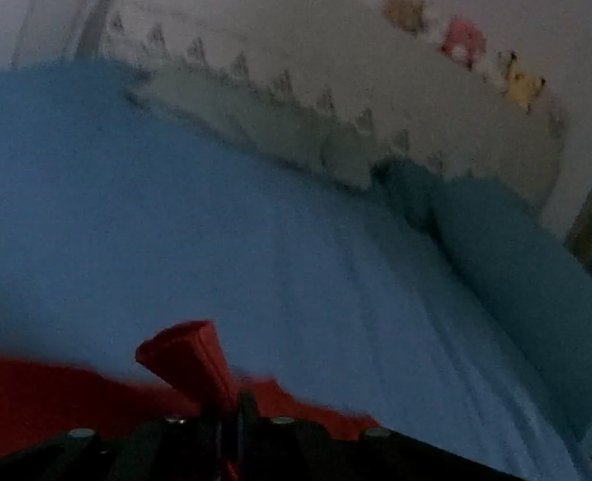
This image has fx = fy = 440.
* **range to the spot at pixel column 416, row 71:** 144.3 cm
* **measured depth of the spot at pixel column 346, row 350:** 42.9 cm
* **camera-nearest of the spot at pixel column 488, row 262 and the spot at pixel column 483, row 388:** the spot at pixel column 483, row 388
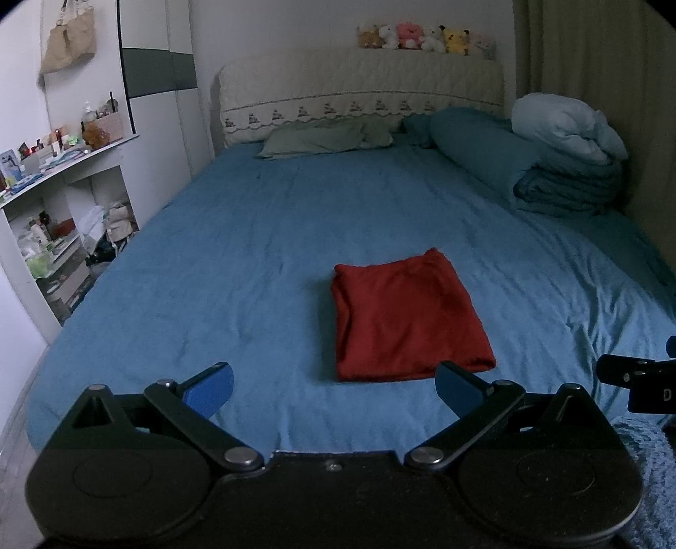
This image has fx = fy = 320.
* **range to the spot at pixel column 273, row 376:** 39.8 cm
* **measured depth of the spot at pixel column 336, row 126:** 144.5 cm
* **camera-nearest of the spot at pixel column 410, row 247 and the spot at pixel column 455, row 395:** the spot at pixel column 455, row 395
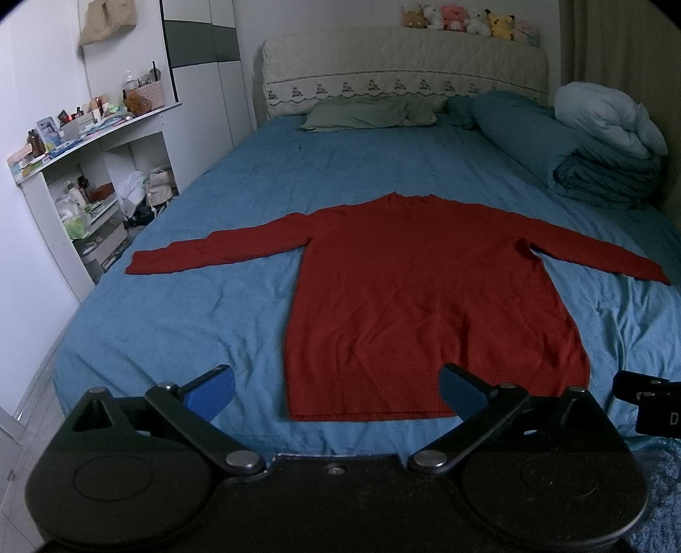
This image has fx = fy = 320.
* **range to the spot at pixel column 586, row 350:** 35.0 cm
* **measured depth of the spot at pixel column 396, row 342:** 39.5 cm
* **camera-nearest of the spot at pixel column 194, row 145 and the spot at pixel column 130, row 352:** the spot at pixel column 130, row 352
